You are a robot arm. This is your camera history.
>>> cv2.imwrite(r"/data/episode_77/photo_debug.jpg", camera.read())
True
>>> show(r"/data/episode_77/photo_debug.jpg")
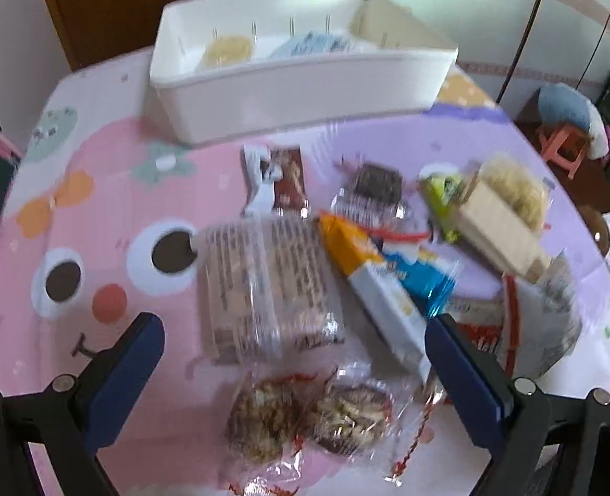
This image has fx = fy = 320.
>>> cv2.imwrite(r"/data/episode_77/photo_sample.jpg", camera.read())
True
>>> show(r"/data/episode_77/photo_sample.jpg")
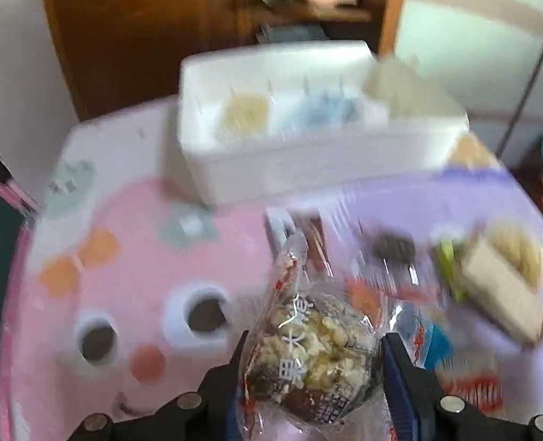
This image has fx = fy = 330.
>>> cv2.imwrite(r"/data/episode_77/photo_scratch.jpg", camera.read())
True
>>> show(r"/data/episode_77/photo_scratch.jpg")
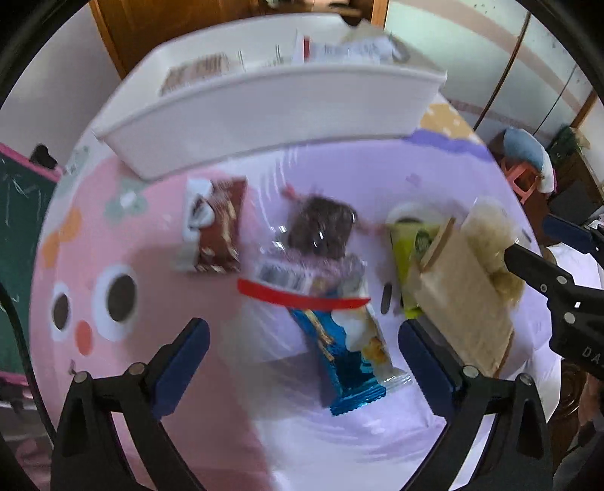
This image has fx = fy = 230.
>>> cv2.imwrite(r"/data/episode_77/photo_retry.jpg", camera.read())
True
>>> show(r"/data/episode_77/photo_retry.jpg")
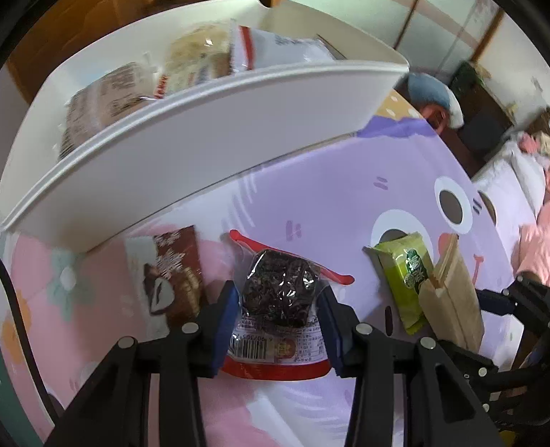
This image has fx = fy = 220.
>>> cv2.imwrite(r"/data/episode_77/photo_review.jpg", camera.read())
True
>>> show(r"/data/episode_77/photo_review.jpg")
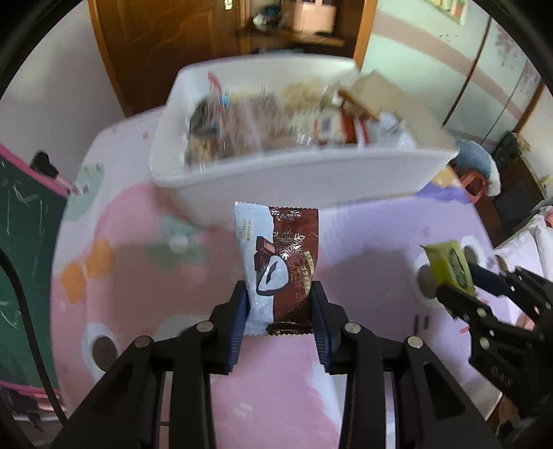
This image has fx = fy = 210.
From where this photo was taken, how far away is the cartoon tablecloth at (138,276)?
Close to 18.1 centimetres.
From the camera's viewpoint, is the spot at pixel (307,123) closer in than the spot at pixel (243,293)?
no
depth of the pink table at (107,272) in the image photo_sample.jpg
Maybe 29.9 centimetres.
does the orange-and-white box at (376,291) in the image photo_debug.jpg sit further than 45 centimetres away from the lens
no
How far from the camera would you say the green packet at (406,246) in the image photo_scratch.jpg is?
Estimated at 14.1 centimetres.
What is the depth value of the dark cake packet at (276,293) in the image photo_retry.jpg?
The camera is 11.1 centimetres from the dark cake packet at (276,293) in the image photo_retry.jpg.
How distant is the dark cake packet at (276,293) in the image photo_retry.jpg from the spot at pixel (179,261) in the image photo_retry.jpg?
6.9 centimetres
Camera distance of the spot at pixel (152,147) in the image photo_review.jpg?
Close to 14.0 centimetres.
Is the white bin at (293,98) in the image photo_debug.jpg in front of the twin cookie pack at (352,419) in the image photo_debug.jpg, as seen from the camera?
no
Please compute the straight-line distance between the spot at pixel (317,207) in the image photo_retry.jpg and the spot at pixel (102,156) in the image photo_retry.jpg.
My estimate is 14.0 centimetres.
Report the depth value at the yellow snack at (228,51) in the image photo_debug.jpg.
Roughly 34.9 centimetres.
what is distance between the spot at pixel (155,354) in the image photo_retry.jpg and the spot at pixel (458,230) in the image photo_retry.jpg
~26.1 centimetres
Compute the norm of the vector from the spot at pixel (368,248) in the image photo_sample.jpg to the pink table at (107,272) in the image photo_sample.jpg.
They're about 25.8 centimetres apart.
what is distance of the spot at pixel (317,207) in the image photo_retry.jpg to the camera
Estimated at 16.1 centimetres.
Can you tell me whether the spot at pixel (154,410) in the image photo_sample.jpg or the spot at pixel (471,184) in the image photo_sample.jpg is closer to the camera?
the spot at pixel (154,410) in the image photo_sample.jpg
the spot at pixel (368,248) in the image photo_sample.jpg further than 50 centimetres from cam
no
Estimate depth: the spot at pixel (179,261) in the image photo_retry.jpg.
13.5 centimetres, roughly.
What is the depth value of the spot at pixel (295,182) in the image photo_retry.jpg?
That's 16.6 centimetres.
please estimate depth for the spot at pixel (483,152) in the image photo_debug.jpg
31.0 centimetres.
